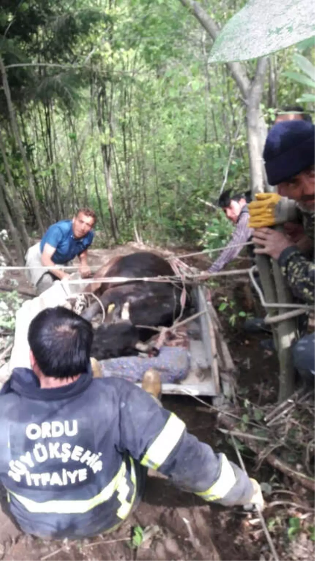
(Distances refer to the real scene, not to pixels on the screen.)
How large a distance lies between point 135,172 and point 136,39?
7.08 ft

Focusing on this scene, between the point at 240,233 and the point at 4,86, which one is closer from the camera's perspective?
the point at 240,233

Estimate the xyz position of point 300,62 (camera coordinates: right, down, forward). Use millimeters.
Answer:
(169, -258, 555)

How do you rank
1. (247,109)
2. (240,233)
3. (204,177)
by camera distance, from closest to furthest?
(247,109) < (240,233) < (204,177)

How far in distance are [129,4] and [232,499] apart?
18.9 feet

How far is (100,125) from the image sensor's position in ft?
23.6

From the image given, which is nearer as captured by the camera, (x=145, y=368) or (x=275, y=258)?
(x=275, y=258)

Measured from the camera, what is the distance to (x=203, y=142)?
7551 millimetres

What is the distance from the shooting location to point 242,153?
698 centimetres

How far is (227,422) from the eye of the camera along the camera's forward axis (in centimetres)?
258

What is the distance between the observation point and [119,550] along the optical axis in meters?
2.08

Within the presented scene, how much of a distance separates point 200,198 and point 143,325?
13.3 feet

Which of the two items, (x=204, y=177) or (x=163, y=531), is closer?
(x=163, y=531)

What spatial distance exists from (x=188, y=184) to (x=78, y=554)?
263 inches

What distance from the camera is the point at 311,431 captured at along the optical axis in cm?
214

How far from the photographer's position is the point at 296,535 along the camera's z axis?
6.58 ft

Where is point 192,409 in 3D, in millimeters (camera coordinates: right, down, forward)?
(233, 873, 3164)

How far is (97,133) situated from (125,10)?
1750 mm

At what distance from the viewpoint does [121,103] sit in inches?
279

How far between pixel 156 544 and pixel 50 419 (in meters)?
0.86

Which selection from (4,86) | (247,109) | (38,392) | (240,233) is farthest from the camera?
(4,86)

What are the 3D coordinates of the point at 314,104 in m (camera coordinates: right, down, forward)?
(0.62, -0.70, 1.85)

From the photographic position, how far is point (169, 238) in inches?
300
